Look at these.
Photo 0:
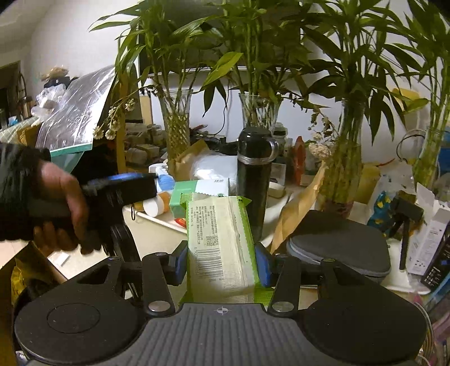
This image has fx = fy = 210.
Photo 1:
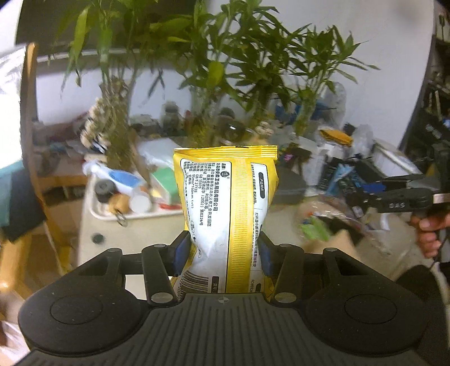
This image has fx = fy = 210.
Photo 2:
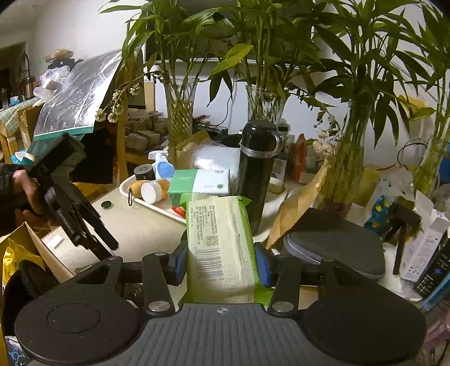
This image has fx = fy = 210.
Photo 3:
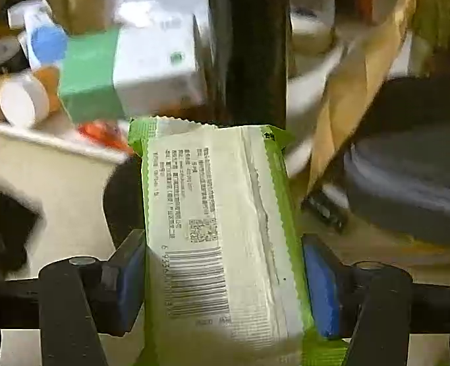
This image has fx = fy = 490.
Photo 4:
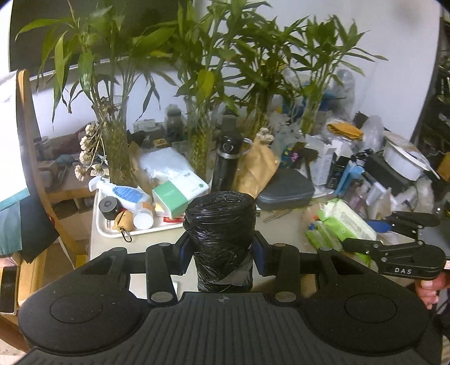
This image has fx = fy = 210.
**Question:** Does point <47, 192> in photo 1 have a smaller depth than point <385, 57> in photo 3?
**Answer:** No

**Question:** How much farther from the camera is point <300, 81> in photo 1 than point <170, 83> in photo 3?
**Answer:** 71.1 cm

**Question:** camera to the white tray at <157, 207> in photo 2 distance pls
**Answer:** 50.7 cm

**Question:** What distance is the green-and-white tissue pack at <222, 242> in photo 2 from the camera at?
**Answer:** 13.2 cm

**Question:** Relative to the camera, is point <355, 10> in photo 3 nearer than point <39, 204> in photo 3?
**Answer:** No

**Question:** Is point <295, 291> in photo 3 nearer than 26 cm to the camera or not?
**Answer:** Yes

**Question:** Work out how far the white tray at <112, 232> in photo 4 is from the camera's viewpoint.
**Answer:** 49.7 cm

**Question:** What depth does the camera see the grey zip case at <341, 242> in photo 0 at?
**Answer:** 33.7 cm

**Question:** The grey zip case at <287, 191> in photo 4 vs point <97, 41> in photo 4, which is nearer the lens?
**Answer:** Point <97, 41> in photo 4

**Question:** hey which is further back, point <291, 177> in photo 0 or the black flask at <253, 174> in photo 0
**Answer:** Point <291, 177> in photo 0

